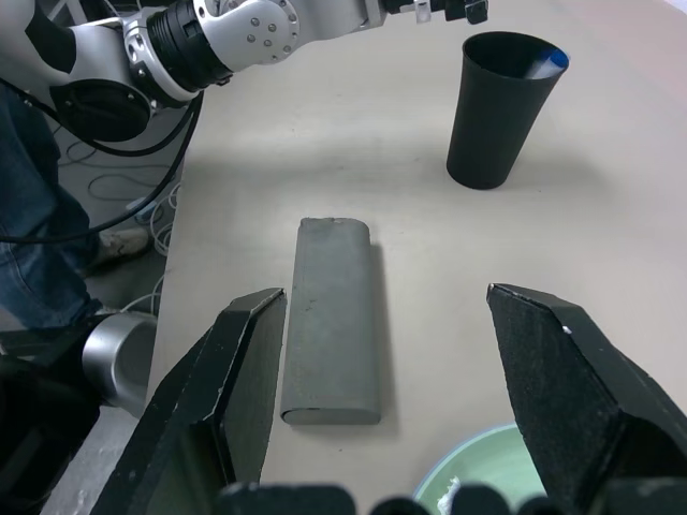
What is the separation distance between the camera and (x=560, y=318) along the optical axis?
0.243ft

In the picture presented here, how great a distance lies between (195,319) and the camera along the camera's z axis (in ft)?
0.999

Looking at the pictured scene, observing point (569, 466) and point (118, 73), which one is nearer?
point (569, 466)

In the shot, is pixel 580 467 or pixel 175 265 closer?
pixel 580 467

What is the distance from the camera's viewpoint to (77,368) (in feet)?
1.255

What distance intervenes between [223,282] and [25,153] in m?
0.675

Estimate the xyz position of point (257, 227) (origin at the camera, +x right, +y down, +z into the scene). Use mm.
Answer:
(-70, -25, 362)

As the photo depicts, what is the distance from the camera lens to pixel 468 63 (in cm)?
32.8

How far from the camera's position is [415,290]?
0.323 m

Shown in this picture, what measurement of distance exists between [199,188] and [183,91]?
90mm

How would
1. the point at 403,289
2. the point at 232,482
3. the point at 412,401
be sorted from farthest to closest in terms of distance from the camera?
the point at 403,289 > the point at 412,401 > the point at 232,482

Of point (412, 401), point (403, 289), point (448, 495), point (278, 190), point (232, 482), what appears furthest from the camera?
point (278, 190)

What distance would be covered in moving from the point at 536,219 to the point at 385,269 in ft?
0.515

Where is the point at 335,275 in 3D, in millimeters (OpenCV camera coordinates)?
(-3, 13, 306)

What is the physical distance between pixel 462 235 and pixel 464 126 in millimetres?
95

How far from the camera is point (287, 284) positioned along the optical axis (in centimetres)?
32.3

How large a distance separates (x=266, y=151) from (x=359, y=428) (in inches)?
11.16

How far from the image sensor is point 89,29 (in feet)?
0.974

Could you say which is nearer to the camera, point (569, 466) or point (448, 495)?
point (569, 466)

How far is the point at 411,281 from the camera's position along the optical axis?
328 mm

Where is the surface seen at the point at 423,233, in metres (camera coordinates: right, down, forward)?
(0.072, -0.020, 0.363)

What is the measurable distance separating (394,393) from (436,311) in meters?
0.072

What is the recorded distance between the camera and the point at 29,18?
10.11 inches
